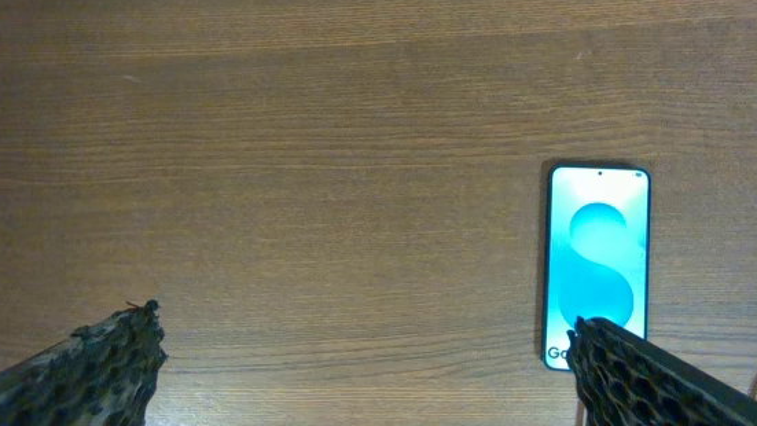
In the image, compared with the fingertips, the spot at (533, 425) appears lower.
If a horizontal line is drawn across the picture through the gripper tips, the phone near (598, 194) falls above it.
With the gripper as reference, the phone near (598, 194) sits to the right.
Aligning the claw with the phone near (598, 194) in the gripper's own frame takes 0.173 m to the right and 0.090 m down.
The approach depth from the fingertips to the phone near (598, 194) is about 0.233 m.
